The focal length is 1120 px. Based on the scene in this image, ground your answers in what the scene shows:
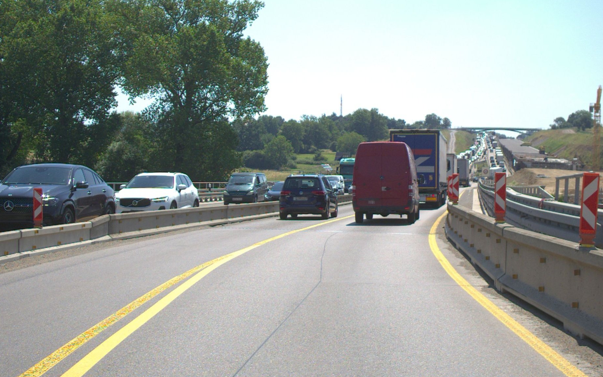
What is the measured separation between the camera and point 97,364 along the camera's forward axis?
28.8 feet

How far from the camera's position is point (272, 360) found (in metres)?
9.01

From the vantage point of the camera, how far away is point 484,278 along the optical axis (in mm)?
16362

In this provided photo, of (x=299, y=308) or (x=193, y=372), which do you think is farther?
(x=299, y=308)

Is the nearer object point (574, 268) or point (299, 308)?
point (574, 268)

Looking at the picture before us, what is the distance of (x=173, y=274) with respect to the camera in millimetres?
16420

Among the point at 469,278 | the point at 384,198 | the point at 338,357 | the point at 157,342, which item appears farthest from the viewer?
the point at 384,198

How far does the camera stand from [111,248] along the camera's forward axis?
71.3 feet

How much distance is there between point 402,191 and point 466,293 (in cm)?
2093

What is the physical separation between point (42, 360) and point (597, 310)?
4881 mm

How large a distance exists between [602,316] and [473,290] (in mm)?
4724

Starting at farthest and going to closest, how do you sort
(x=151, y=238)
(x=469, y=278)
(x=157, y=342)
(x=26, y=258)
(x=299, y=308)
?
(x=151, y=238), (x=26, y=258), (x=469, y=278), (x=299, y=308), (x=157, y=342)

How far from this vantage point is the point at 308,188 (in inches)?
1568

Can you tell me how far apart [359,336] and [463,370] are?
1714 millimetres

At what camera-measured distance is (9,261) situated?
17.4 m

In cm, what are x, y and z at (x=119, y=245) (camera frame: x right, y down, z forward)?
(-367, 115, 2271)

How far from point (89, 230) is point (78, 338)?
468 inches

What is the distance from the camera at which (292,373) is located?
843 cm

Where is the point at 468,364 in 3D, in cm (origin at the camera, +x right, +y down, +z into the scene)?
(132, 138, 888)

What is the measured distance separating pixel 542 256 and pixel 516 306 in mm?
692

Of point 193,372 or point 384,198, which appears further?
point 384,198

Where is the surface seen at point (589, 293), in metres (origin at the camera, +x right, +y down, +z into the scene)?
(2.67, 0.97, 10.43)

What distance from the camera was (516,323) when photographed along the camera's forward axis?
1144 centimetres
